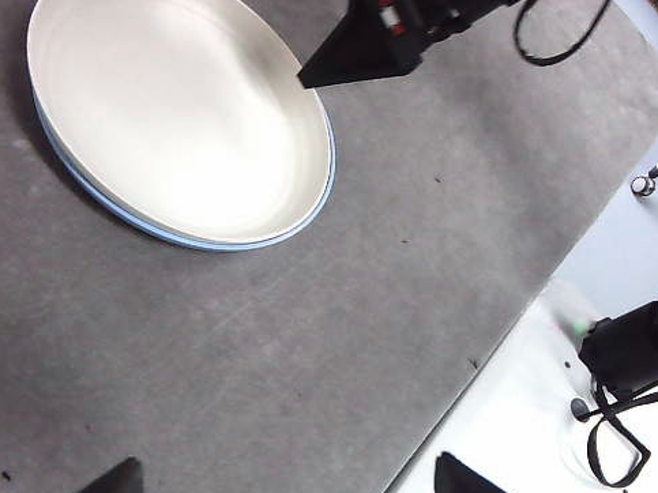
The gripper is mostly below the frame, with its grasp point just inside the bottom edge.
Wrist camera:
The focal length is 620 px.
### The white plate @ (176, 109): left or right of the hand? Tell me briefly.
Looks like left.

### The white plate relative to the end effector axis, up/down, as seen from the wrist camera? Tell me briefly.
A correction of 6.1 centimeters up.

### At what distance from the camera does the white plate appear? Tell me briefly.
Around 42.0 centimeters.

